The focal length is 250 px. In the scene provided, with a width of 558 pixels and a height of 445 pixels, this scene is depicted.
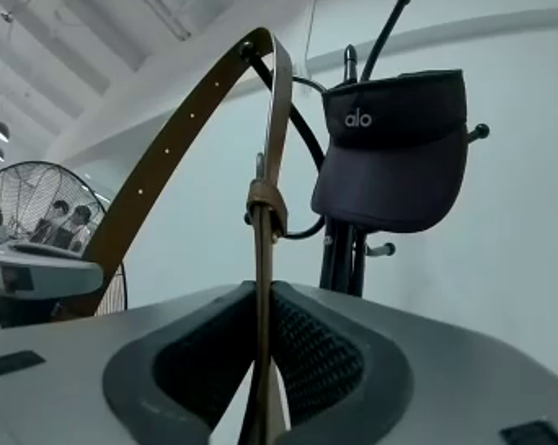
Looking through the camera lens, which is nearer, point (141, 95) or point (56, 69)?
point (141, 95)

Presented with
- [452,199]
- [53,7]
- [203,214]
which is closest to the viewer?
[452,199]

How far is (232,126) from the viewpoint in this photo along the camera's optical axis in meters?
1.029

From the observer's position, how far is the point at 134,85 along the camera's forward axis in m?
2.161

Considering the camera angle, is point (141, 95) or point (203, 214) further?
point (141, 95)

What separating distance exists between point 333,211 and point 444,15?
103.0cm

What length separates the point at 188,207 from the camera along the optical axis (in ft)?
3.151

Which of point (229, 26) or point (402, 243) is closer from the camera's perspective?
point (402, 243)

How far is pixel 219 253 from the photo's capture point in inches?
31.27

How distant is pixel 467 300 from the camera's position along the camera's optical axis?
0.434 meters

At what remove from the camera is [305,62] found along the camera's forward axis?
0.879m

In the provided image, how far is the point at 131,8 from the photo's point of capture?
1732 millimetres

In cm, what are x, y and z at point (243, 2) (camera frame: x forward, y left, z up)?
(158.5, 29.0, 189.8)

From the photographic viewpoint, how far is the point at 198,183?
3.240 feet

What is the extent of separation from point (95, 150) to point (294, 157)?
242.4 centimetres

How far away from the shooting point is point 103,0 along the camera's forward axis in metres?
1.620

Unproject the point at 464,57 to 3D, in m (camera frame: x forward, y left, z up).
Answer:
(0.600, -0.642, 0.509)

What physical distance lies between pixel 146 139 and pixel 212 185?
1.183 metres

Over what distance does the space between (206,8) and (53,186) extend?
7.271 feet

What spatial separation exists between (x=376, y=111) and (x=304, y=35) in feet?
3.740

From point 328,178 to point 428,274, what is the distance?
40.3 centimetres

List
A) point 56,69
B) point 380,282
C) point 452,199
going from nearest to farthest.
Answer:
1. point 452,199
2. point 380,282
3. point 56,69

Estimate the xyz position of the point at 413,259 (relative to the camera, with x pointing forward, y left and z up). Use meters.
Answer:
(0.514, -0.289, -0.090)
